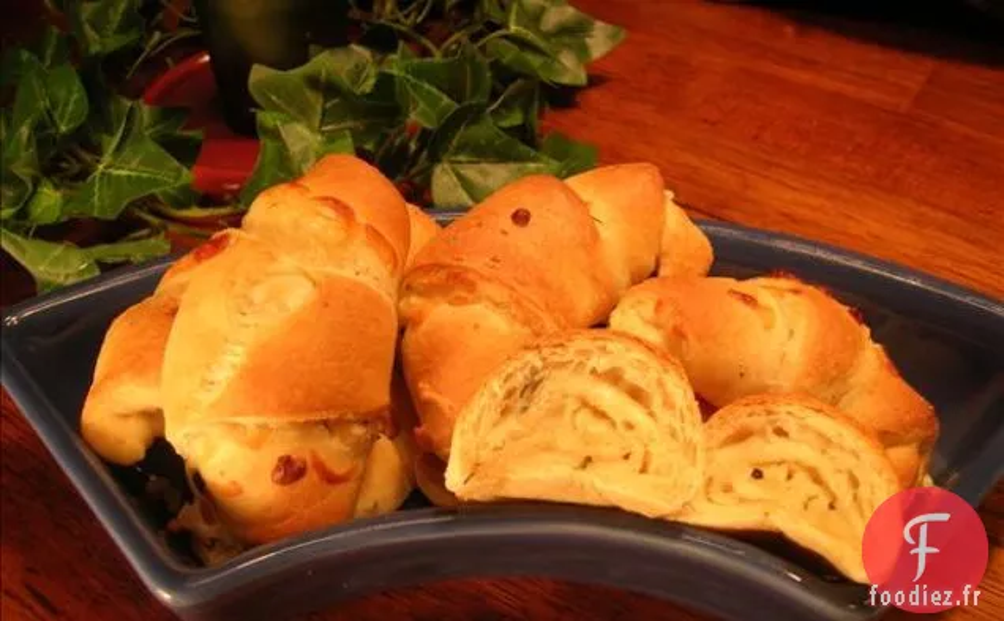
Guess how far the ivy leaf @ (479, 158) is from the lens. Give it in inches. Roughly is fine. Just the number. 21
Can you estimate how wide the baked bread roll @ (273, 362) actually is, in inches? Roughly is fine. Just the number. 3
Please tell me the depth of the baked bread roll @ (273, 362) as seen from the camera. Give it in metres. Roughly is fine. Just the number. 0.38
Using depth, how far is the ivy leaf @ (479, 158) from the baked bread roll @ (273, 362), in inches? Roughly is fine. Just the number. 7
